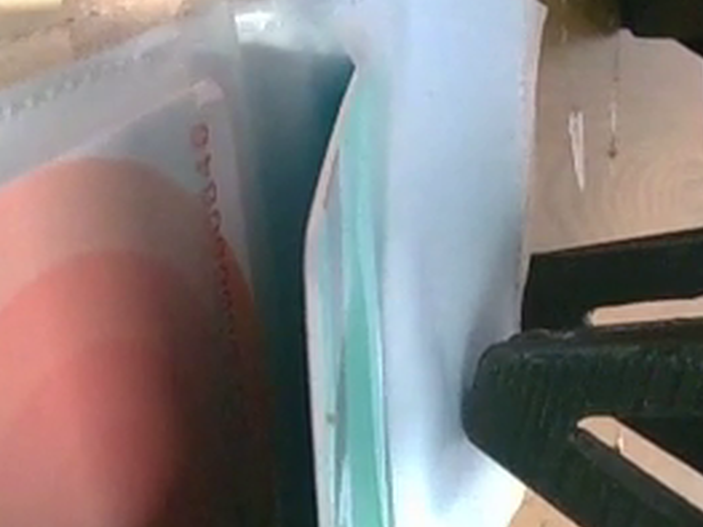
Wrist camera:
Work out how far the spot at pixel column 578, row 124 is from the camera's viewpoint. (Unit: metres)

0.225 metres.

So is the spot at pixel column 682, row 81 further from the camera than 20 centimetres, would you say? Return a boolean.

True

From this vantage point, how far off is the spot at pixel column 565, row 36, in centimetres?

20.9 centimetres.

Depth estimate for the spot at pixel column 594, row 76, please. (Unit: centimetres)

23.3 centimetres.

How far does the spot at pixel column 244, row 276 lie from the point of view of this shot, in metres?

0.098 metres.

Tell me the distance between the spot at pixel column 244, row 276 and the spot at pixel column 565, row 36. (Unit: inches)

5.1 inches.

